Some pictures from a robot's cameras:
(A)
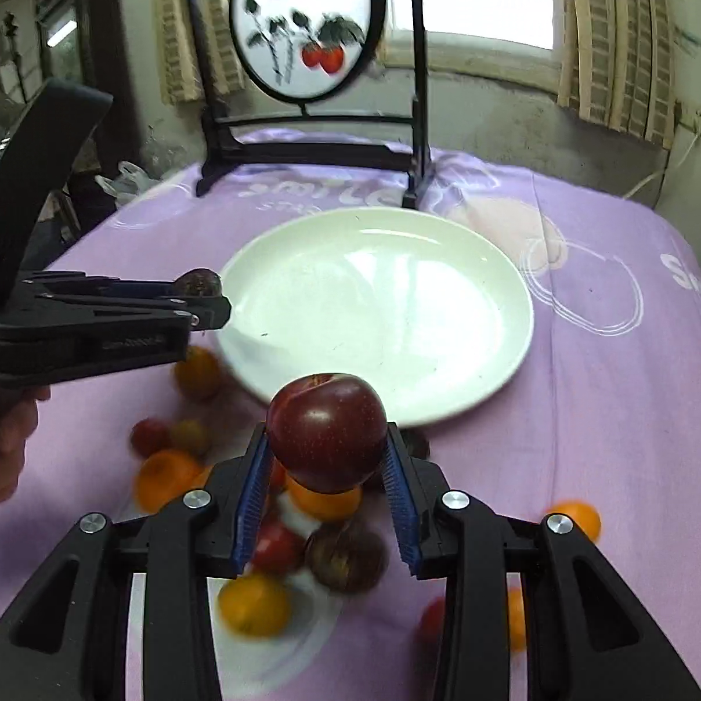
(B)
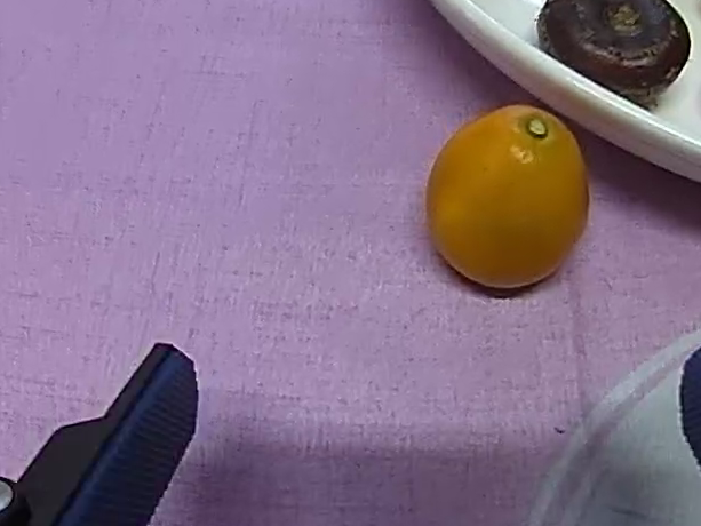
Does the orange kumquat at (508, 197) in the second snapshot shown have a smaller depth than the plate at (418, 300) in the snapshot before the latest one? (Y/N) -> Y
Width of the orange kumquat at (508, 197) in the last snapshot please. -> 3.5 centimetres
